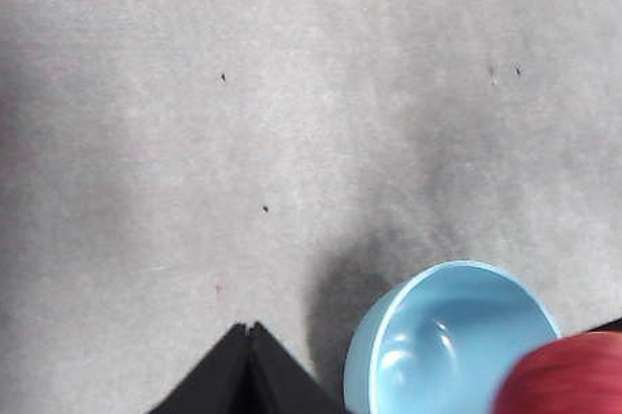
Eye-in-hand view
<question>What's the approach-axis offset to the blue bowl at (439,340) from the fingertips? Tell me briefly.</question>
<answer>About 19.4cm.</answer>
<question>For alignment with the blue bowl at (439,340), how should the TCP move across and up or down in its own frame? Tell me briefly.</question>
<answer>It's 10.5cm right and 11.4cm down in the gripper's frame.</answer>
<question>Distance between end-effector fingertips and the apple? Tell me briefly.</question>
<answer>About 12.1cm.</answer>
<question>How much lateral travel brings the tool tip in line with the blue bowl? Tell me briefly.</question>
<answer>Should be 10.5cm right.</answer>
